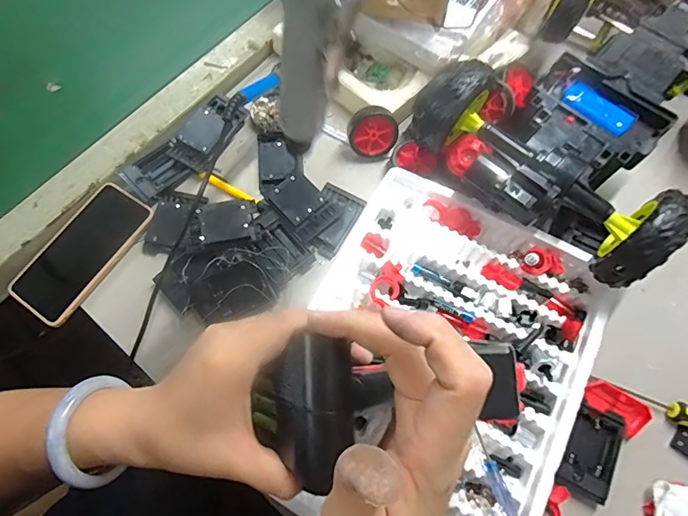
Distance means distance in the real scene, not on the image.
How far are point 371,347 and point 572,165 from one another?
1.062ft

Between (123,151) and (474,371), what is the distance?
19.50 inches

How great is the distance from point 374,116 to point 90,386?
39.3 centimetres

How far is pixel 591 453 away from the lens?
1.426 ft

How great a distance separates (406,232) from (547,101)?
7.48 inches

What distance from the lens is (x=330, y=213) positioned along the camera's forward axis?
0.494m

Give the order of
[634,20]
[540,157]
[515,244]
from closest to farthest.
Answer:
1. [540,157]
2. [515,244]
3. [634,20]

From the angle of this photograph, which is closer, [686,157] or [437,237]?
[437,237]

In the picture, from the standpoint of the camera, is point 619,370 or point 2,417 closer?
point 2,417

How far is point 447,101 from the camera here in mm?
430

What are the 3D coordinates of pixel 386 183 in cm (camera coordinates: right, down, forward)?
(4.5, -8.3, 49.7)

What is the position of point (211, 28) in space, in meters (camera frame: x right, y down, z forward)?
(-0.190, -0.326, 0.612)

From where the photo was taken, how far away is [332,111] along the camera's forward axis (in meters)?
0.559

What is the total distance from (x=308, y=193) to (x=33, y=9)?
19.38 inches

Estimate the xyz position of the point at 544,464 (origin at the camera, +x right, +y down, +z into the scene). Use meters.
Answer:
(0.168, 0.176, 0.399)

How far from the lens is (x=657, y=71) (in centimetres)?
50.4

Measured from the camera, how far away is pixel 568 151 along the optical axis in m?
0.433

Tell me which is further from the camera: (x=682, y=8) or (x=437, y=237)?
(x=682, y=8)

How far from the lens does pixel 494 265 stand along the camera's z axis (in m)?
0.477

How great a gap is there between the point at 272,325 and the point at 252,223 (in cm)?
26.7

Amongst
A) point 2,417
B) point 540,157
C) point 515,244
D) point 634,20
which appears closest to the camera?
point 2,417

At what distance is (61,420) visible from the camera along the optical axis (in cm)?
26.7

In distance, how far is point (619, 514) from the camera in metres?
0.423
